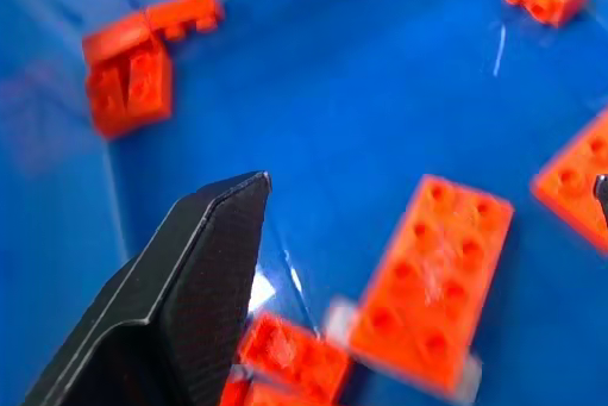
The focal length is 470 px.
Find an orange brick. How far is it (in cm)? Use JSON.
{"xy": [279, 350], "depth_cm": 13.1}
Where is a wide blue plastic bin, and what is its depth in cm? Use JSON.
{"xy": [369, 56], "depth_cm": 20.1}
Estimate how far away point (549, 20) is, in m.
0.19
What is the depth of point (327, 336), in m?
0.14
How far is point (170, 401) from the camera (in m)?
0.06
